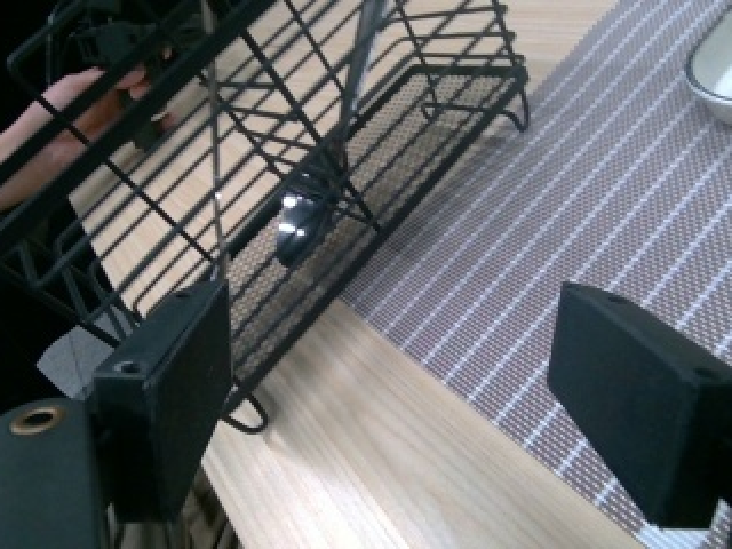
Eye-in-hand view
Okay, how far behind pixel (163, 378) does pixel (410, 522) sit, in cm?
approx. 9.9 centimetres
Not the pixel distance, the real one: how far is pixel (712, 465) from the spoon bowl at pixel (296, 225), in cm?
approx. 18.4 centimetres
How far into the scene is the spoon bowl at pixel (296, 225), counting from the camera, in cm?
approx. 22.7 centimetres
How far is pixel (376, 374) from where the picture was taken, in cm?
approx. 20.6 centimetres
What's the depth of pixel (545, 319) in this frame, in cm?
approx. 18.6 centimetres
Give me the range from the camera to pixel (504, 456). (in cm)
approx. 16.4 centimetres
